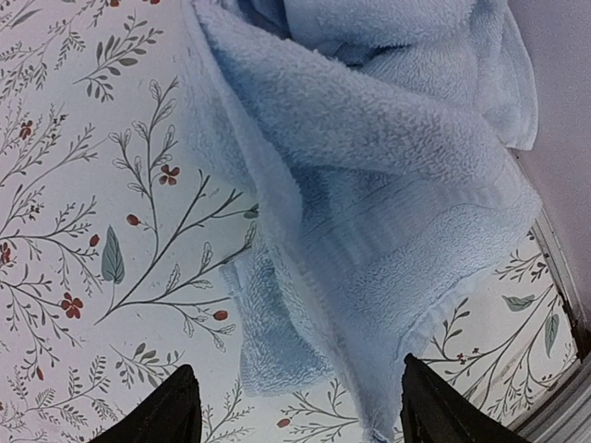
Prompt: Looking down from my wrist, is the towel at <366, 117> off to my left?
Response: No

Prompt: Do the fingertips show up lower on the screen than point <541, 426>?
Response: No.

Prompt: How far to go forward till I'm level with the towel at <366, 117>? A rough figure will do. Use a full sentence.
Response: The towel at <366, 117> lies ahead of the gripper tips, along the gripper axis, by 0.02m.

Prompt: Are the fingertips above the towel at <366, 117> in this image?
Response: No.

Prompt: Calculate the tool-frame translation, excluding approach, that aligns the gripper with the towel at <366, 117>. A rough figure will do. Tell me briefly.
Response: It's 0.02m right and 0.08m up in the gripper's frame.

